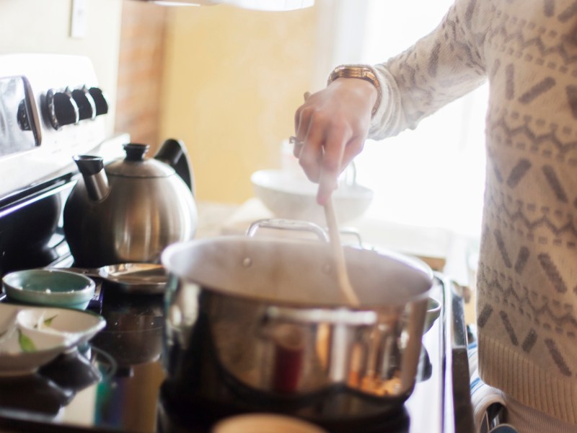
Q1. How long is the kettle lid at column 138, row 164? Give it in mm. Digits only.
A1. 92

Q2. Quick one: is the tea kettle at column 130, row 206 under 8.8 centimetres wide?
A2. No

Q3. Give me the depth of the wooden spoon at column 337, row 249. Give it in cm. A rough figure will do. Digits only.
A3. 124

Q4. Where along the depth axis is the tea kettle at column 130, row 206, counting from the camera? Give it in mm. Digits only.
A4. 1551

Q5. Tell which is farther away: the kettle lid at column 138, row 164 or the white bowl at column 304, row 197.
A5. white bowl

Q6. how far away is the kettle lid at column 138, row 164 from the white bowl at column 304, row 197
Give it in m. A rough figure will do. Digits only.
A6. 0.69

